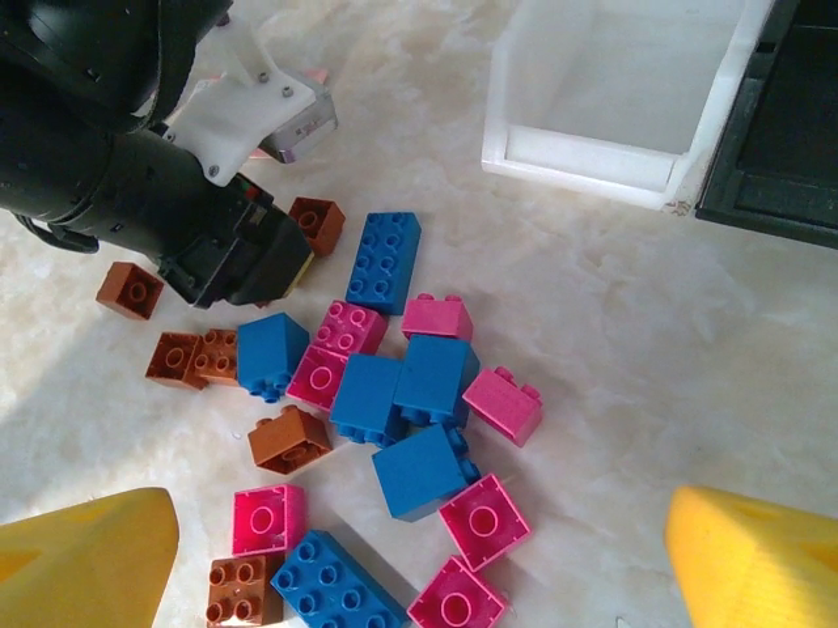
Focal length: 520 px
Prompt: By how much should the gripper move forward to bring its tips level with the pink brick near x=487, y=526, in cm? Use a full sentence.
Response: Along where the gripper points, the separation between its tips and the pink brick near x=487, y=526 is 10.0 cm.

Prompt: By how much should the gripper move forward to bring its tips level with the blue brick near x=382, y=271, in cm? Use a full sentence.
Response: Along where the gripper points, the separation between its tips and the blue brick near x=382, y=271 is 22.1 cm.

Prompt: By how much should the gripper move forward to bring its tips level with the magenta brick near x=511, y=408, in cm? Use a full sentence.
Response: Along where the gripper points, the separation between its tips and the magenta brick near x=511, y=408 is 13.1 cm.

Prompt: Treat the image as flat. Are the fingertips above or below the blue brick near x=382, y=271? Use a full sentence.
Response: In the image, the fingertips are below the blue brick near x=382, y=271.

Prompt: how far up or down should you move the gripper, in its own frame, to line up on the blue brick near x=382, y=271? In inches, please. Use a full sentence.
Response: The up/down offset of the blue brick near x=382, y=271 from the tool axis, in gripper coordinates, is 1.4 in down.

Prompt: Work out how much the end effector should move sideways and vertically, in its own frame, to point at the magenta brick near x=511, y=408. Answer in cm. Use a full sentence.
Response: The alignment correction needed for the magenta brick near x=511, y=408 in the gripper's frame is 4.3 cm right and 7.1 cm down.

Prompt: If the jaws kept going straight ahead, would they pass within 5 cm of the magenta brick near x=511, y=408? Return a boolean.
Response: False

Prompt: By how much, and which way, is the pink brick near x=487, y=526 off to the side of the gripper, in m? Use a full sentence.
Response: Laterally, the pink brick near x=487, y=526 lies away from the gripper tips by 0.031 m right.

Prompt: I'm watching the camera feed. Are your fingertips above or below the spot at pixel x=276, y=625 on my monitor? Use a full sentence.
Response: In the shot, the fingertips are above the spot at pixel x=276, y=625.

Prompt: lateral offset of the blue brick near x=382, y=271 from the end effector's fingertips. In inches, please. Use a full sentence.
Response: The sideways correction needed to align the end effector with the blue brick near x=382, y=271 is 0.8 in left.

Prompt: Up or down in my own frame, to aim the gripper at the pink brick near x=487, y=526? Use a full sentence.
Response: To aim directly at the pink brick near x=487, y=526, the end effector must shift, in its own frame, down.

